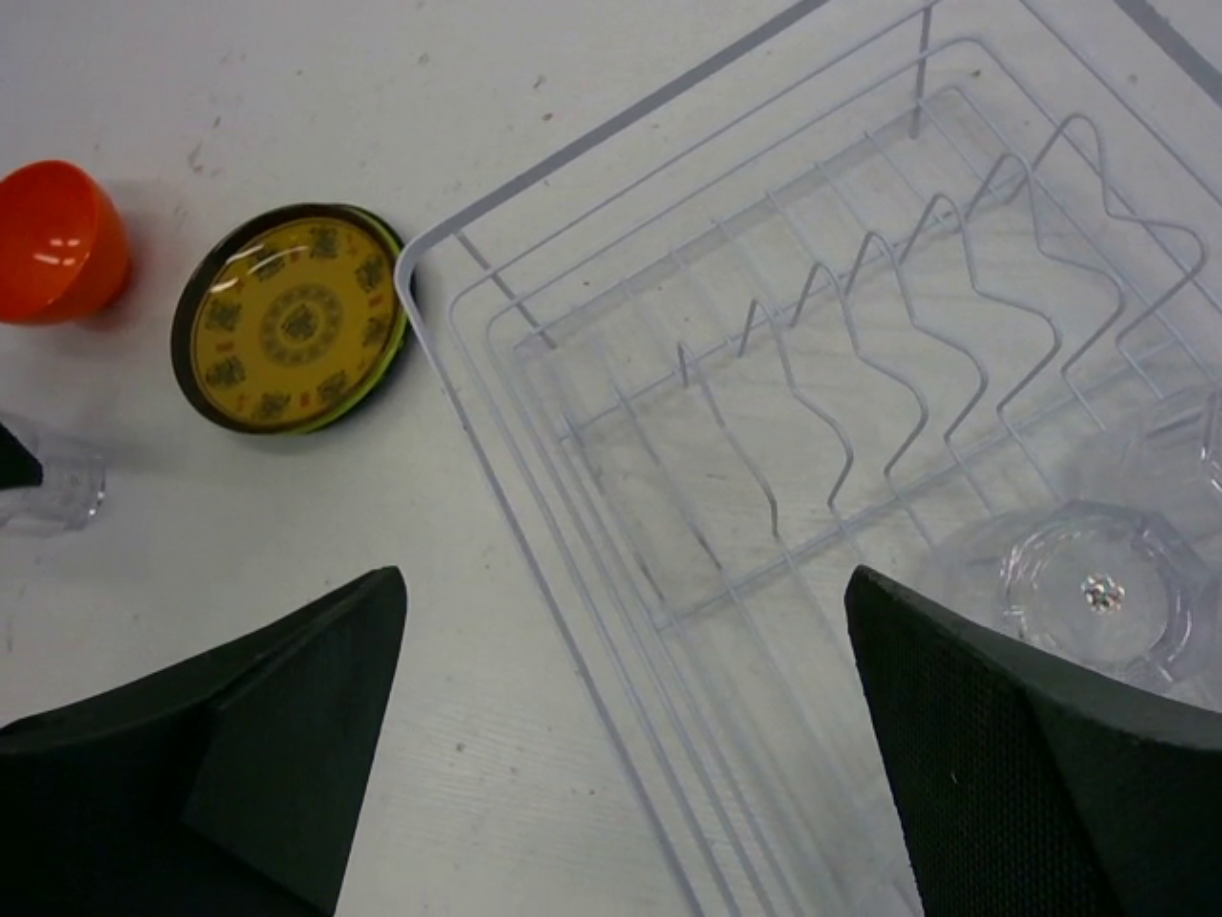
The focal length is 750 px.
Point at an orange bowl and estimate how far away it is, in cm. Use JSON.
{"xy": [65, 256], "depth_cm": 50.3}
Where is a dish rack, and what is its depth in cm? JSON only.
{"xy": [842, 323], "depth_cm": 39.3}
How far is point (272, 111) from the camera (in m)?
0.52
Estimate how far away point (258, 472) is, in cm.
45.7
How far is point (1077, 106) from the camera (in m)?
0.39
